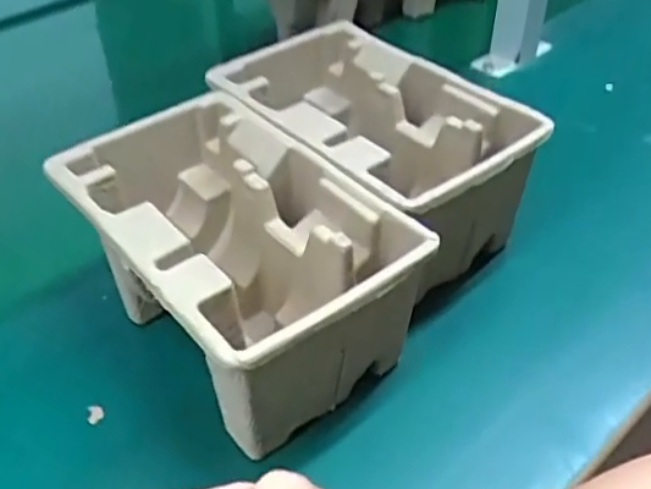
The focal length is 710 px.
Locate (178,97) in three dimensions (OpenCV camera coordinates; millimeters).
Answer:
(-245, -246, 1180)

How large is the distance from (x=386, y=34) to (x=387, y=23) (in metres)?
0.04

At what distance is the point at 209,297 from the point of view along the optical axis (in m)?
0.36

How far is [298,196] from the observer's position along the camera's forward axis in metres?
0.48

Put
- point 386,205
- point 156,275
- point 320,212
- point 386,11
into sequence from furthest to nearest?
1. point 386,11
2. point 320,212
3. point 386,205
4. point 156,275

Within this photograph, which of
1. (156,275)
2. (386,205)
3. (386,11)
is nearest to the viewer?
(156,275)

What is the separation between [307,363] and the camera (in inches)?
15.83

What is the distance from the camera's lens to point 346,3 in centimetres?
77.1

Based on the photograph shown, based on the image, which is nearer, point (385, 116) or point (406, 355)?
point (406, 355)

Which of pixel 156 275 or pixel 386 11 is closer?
pixel 156 275

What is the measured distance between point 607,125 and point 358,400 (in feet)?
2.60

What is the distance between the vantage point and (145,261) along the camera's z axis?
0.39 m

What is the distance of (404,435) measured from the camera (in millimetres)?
485

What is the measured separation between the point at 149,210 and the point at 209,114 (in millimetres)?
116

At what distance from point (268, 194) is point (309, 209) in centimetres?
3.6

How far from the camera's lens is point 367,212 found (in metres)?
0.42

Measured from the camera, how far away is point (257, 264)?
1.536ft

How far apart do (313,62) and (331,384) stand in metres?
0.29

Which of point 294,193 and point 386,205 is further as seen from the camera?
point 294,193

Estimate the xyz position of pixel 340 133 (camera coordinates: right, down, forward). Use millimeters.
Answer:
(10, -74, 479)

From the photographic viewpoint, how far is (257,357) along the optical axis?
0.34 m

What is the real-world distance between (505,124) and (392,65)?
122 millimetres

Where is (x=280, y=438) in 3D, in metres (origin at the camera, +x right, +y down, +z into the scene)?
(-0.026, 0.113, 0.413)
